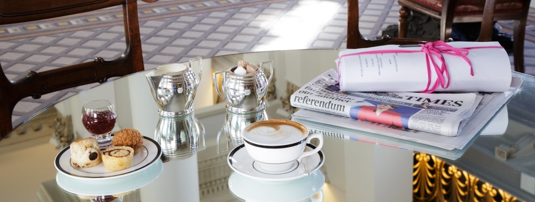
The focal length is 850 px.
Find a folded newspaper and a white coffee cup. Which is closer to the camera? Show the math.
Folded newspaper: at (401, 111), depth ~ 142.2 cm
White coffee cup: at (278, 143), depth ~ 124.6 cm
Depths: 124.6 < 142.2
Closer to the camera: white coffee cup
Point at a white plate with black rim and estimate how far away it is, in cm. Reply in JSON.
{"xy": [104, 174], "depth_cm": 128.1}
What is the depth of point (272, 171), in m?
1.274
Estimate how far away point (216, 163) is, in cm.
136.6
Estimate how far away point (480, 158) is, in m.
1.346
